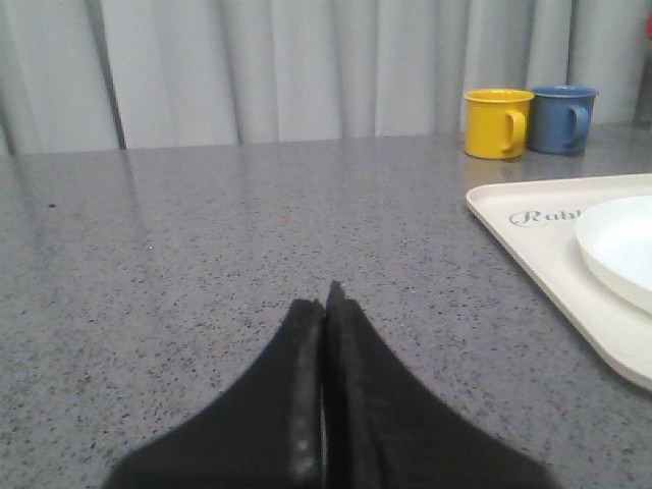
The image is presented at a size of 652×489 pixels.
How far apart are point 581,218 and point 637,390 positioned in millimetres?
157

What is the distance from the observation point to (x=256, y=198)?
1.621 ft

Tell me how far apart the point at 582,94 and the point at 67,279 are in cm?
57.7

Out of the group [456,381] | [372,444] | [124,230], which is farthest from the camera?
[124,230]

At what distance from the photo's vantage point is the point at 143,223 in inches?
17.54

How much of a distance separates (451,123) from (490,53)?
4.11 inches

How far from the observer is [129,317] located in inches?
12.05

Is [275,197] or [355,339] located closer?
[355,339]

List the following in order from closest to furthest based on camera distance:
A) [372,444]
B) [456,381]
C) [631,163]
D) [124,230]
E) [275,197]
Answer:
[372,444]
[456,381]
[124,230]
[275,197]
[631,163]

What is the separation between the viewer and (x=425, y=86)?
686 millimetres

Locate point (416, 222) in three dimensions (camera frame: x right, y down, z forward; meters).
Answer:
(0.075, 0.001, 0.421)

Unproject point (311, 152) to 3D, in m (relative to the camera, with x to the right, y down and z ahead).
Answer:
(-0.020, -0.091, 0.649)

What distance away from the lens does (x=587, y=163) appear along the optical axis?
0.56 meters

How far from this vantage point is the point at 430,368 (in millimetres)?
251

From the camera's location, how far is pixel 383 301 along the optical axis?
1.019 feet

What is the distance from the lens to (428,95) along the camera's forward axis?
2.268 feet

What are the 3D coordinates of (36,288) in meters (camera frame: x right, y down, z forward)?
(-0.199, 0.046, 0.345)

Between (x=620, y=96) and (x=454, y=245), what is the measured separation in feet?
1.61

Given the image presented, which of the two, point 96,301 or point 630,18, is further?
point 630,18

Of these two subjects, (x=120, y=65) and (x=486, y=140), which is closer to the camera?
(x=486, y=140)

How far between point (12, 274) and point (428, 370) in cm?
30.3

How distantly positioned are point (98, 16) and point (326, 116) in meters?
0.31

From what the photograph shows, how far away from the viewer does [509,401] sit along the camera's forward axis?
0.23m
